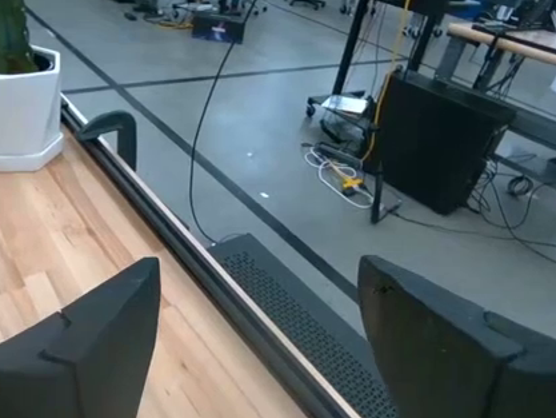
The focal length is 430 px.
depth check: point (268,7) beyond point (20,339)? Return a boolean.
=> True
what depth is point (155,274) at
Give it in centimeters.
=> 9 cm.
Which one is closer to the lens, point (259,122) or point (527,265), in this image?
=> Point (527,265).
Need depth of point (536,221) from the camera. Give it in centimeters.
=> 250 cm.
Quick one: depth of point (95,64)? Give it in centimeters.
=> 321 cm.
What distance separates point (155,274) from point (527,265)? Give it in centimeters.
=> 239 cm.
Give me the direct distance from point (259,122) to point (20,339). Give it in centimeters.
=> 292 cm.
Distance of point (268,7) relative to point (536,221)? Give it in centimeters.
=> 454 cm.
